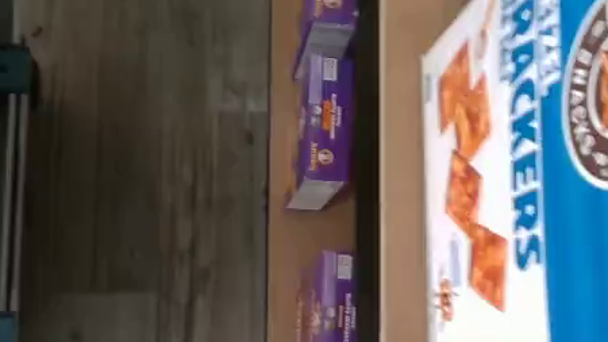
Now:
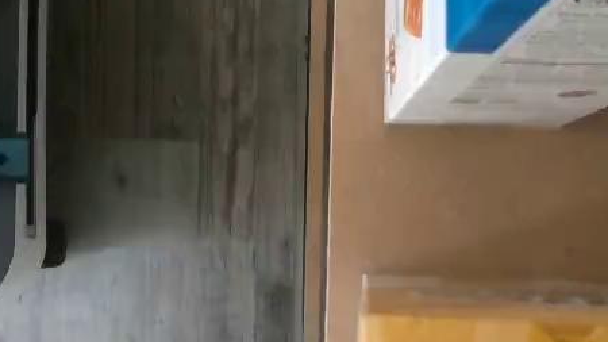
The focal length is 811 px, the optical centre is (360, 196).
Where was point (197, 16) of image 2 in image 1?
[156, 171]
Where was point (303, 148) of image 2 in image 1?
[260, 296]
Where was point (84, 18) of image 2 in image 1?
[43, 174]
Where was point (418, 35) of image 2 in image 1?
[497, 307]
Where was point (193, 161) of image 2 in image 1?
[151, 313]
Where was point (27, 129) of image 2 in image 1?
[7, 304]
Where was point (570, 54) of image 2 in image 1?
out of view
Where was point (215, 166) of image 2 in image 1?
[172, 318]
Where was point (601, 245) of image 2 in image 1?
out of view
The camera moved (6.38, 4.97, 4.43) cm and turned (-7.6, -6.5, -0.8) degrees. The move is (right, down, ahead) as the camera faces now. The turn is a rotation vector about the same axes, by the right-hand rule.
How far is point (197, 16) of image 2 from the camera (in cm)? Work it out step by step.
Match in image 1: (156, 171)
Lens distortion: small
Corrected for the turn = (156, 171) rotated by (7.6, 6.5, 0.8) degrees = (251, 62)
Disparity in x = 251 - 197 = 54 px
Pixels from centre = 251 - 360 = -109 px
Depth = (focal length · move right - pixels from centre · move ahead) / disparity = (811 · 6.38 - (-109) · 4.43) / 54 = (5174.18 - (-482.87)) / 54 = 5657.05 / 54 = 104.8 cm
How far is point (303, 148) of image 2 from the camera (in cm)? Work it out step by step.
Match in image 1: (260, 296)
Lens distortion: small
Corrected for the turn = (260, 296) rotated by (7.6, 6.5, 0.8) degrees = (352, 187)
Disparity in x = 352 - 303 = 49 px
Pixels from centre = 352 - 360 = -8 px
Depth = (focal length · move right - pixels from centre · move ahead) / disparity = (811 · 6.38 - (-8) · 4.43) / 49 = (5174.18 - (-35.44)) / 49 = 5209.62 / 49 = 106.3 cm
